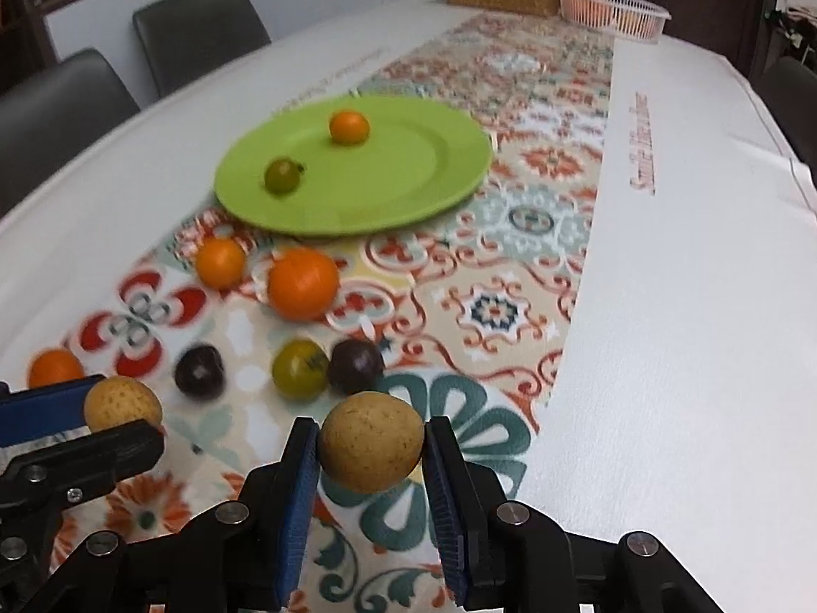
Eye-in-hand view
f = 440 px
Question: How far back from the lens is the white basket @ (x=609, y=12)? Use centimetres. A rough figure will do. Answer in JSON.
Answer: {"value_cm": 66}

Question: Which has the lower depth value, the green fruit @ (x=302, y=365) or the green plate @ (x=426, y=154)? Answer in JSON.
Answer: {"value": "green fruit"}

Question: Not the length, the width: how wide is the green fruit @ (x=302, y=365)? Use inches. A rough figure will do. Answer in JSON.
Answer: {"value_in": 1}

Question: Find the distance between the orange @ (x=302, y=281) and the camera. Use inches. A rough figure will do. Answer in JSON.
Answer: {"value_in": 9}

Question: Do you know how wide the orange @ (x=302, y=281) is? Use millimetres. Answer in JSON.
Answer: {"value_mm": 37}

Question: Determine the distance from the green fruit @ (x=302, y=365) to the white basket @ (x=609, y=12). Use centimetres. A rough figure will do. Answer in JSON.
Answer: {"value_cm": 94}

